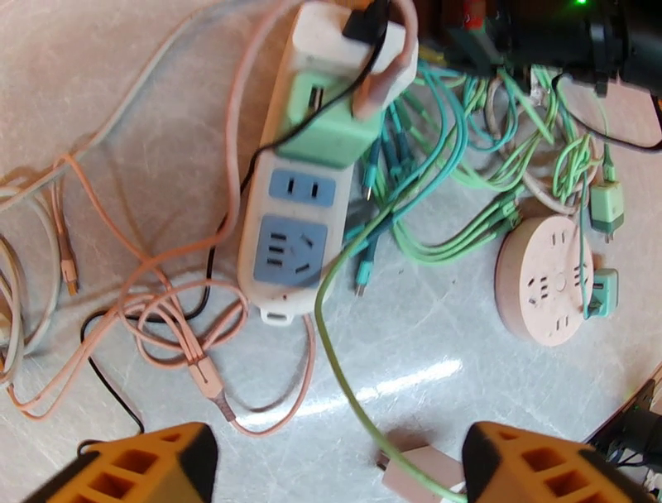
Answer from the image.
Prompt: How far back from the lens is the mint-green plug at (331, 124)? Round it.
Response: Approx. 13 centimetres.

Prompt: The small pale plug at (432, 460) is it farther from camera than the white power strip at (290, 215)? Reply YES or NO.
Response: YES.

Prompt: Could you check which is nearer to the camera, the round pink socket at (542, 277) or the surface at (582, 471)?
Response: The surface at (582, 471).

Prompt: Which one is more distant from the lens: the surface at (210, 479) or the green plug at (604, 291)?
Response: The green plug at (604, 291).

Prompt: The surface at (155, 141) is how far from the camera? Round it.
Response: Approx. 18 centimetres.

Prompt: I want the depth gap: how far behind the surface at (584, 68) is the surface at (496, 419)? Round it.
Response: Approx. 14 centimetres.

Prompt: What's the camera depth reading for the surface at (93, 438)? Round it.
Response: Approx. 17 centimetres.

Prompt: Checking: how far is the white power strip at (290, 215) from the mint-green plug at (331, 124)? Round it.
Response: Approx. 5 centimetres.

